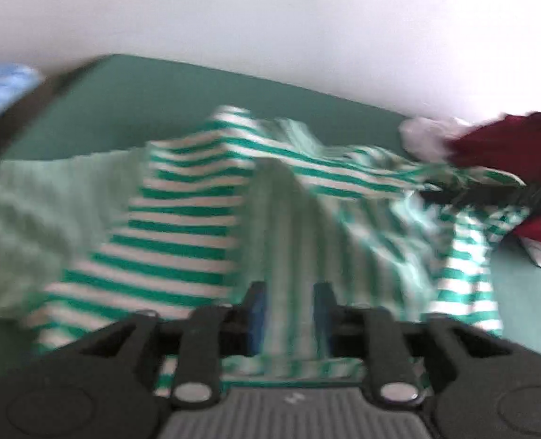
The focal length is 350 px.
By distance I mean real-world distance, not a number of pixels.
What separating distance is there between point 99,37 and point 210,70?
0.671 feet

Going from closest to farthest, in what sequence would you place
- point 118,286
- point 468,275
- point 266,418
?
1. point 266,418
2. point 118,286
3. point 468,275

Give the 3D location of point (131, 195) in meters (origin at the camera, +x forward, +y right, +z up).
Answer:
(0.283, -0.118, 0.019)

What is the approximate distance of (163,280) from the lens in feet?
0.765

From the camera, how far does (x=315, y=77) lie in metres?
0.544

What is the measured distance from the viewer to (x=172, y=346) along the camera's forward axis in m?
0.092

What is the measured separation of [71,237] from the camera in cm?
23.6

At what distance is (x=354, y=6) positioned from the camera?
0.462 m

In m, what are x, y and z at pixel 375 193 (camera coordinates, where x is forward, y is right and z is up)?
(0.327, 0.100, 0.024)

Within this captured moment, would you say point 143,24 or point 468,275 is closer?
point 468,275

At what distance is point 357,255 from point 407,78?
0.421 meters

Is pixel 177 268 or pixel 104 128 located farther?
pixel 104 128

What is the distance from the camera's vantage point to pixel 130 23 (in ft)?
1.541

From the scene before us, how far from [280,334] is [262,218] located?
0.309ft

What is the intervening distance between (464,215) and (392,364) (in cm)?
31.2

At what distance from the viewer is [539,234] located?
0.333m

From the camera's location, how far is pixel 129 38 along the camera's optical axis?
48.7 cm

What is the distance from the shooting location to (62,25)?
17.85 inches

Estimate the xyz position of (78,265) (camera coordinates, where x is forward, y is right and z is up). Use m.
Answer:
(0.221, -0.135, -0.034)

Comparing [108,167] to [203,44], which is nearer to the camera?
[108,167]

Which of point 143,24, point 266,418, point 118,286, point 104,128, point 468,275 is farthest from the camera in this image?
point 143,24

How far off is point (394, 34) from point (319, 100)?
16.8 centimetres

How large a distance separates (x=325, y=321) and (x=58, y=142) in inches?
13.38
